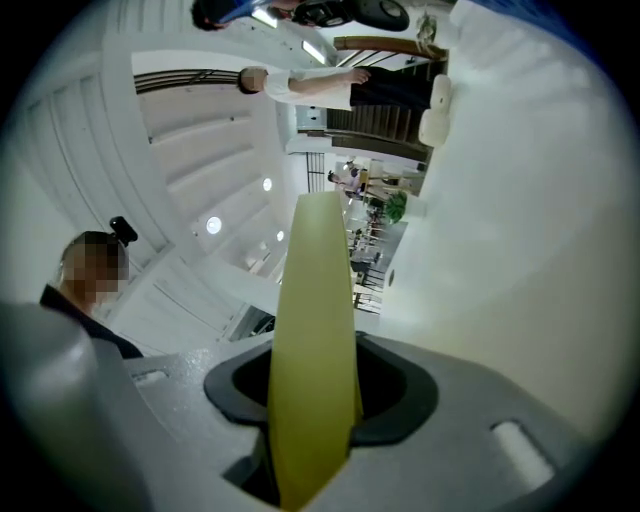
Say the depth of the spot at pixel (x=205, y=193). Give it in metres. 4.62 metres.
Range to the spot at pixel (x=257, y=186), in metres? 6.91 metres.
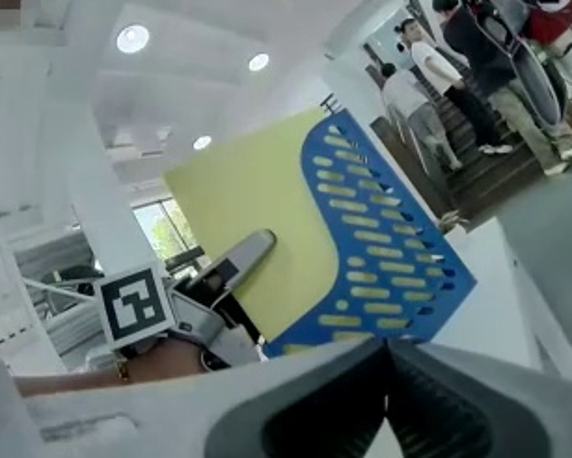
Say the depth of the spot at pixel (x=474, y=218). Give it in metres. 2.08 metres.
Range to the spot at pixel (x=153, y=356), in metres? 0.27 metres.
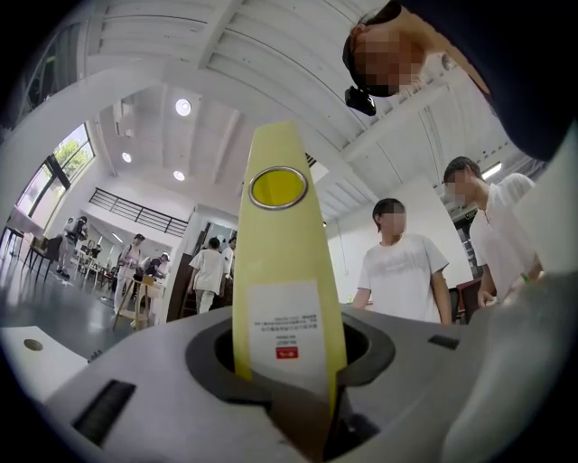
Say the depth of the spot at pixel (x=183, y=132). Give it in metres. 4.06 metres.
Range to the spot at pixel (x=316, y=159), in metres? 1.60 metres.
